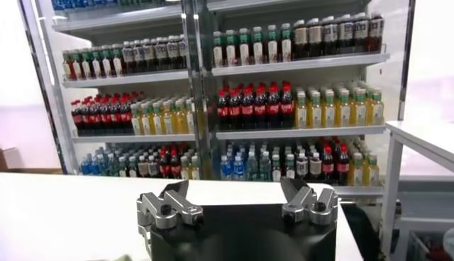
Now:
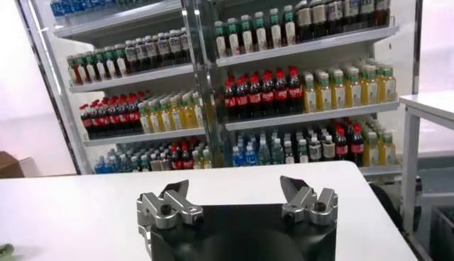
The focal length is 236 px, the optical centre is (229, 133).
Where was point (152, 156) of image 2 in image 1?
[141, 158]
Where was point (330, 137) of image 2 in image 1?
[317, 154]
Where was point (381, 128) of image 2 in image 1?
[367, 149]
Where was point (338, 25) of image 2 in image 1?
[333, 47]
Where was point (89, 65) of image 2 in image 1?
[84, 62]
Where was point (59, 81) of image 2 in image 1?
[54, 75]
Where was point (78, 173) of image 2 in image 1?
[63, 168]
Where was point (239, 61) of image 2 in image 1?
[234, 72]
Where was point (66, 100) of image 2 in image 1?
[58, 94]
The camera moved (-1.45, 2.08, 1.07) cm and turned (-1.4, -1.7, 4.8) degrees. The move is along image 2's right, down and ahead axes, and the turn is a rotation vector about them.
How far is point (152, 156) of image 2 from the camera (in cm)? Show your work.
Same point in image 1: (141, 158)
Lens distortion: small
Without the rotation = (141, 158) rotated by (1.4, 1.7, -4.8) degrees = (151, 159)
Parallax in y = 159 − 156 = 3 px, too small to triangulate
Estimated depth ≈ 148.2 cm
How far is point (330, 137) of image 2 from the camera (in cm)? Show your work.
Same point in image 1: (317, 154)
Lens distortion: small
Without the rotation = (317, 154) rotated by (1.4, 1.7, -4.8) degrees = (326, 141)
Parallax in x = 326 − 330 = -4 px, too small to triangulate
Estimated depth ≈ 124.7 cm
